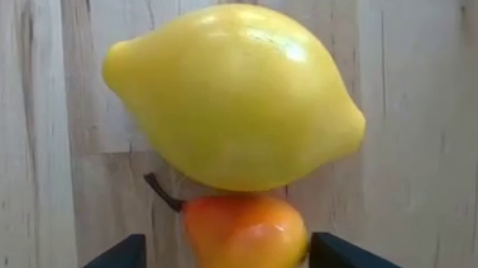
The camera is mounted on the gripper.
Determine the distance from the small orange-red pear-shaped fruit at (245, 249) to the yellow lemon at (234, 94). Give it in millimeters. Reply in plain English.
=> I'd say 38 mm.
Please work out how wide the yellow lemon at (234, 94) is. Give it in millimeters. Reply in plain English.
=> About 47 mm, judging by the image.
